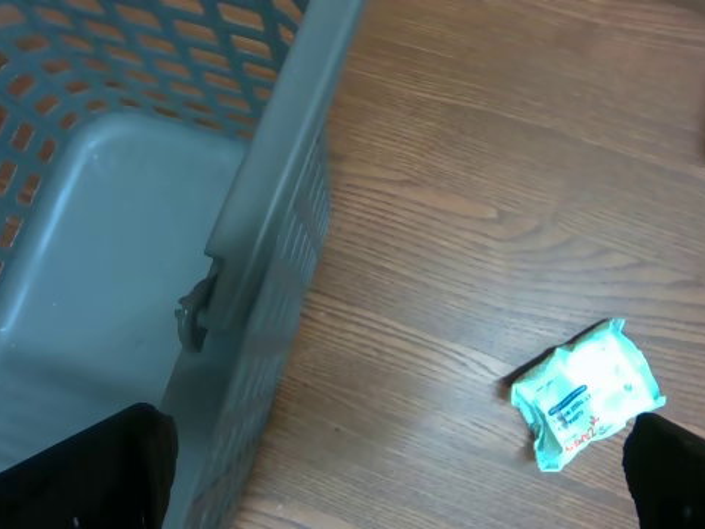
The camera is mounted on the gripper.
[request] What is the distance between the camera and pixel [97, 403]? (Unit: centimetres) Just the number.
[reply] 38.8
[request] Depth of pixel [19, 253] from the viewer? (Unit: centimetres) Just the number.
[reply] 39.8
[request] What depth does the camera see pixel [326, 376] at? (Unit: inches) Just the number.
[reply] 15.6
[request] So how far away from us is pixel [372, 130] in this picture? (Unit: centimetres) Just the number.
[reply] 43.1
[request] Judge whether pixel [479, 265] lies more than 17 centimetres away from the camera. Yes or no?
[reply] yes
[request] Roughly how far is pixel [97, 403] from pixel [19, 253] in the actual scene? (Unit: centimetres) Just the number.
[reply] 13.4
